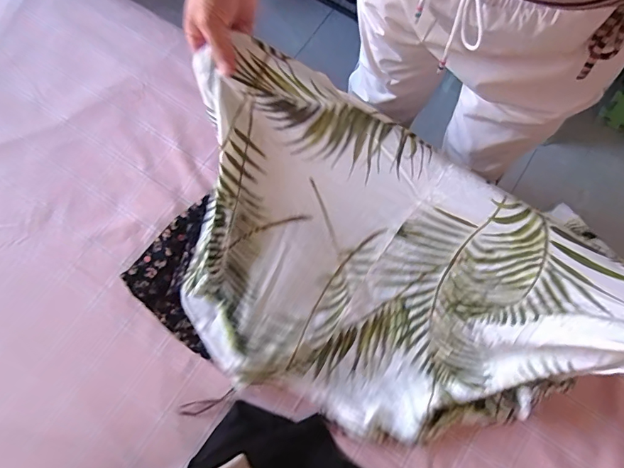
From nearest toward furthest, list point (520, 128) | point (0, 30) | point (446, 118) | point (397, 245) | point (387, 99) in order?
point (397, 245) → point (520, 128) → point (387, 99) → point (0, 30) → point (446, 118)

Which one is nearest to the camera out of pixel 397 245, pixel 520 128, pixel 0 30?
pixel 397 245

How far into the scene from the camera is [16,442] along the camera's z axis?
2.165 feet

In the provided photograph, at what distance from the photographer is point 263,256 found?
2.029 feet

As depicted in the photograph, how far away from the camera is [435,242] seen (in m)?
0.538

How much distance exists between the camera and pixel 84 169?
2.552 ft

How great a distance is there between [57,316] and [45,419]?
0.148m

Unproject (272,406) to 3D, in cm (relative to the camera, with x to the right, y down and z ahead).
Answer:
(-5.7, 25.8, 66.4)

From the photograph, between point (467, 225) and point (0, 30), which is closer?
point (467, 225)

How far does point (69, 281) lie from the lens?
72.1 centimetres

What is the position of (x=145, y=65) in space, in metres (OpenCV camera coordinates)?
(-0.317, -0.324, 0.838)

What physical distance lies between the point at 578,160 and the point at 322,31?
0.913 m

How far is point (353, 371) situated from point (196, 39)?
49.1cm

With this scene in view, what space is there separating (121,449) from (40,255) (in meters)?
0.334

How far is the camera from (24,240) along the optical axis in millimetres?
748

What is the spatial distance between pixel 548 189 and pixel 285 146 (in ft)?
3.543

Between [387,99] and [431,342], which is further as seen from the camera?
[387,99]

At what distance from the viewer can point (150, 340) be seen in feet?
2.297

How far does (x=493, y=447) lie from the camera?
0.627 metres

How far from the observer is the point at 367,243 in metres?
0.578

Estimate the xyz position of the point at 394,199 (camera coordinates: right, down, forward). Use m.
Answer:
(0.101, -0.043, 0.518)

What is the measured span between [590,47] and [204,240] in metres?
0.547

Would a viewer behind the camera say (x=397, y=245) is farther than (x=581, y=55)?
Yes
